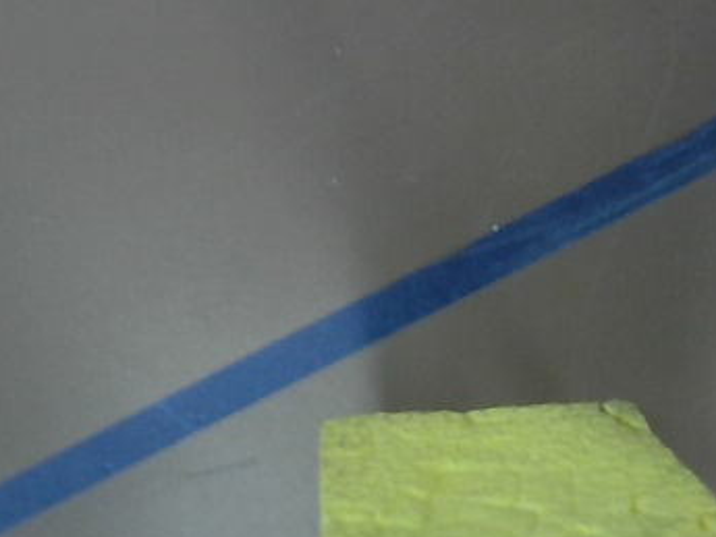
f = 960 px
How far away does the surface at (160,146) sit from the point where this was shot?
Its depth is about 195 millimetres.
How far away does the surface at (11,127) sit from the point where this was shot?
Its depth is about 195 millimetres.
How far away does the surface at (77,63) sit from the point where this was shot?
Its depth is about 192 millimetres.
